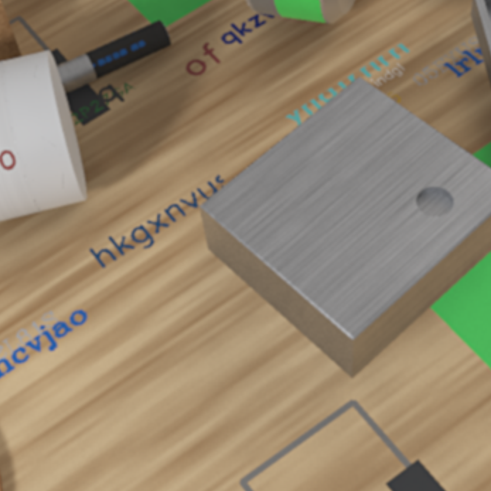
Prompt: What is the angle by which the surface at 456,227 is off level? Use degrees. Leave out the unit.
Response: 0

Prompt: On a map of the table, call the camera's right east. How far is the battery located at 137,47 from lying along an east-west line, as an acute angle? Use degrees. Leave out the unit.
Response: 28

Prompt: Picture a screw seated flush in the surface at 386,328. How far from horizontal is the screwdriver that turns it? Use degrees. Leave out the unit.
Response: 0

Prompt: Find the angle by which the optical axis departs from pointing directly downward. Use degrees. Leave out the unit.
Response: 32

